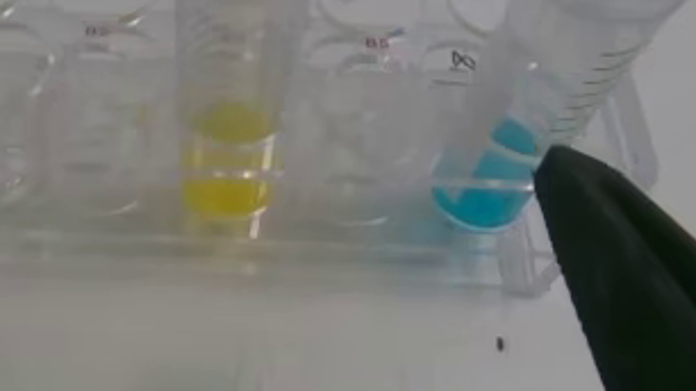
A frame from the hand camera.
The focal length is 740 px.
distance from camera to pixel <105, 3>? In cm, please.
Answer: 27.6 centimetres
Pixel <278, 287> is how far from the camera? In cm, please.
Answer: 23.6 centimetres
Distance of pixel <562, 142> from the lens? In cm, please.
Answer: 19.2 centimetres
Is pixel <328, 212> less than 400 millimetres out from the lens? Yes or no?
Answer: Yes
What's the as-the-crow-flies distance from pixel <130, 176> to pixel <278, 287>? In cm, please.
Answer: 5.9 centimetres
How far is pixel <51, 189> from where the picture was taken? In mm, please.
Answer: 227 millimetres
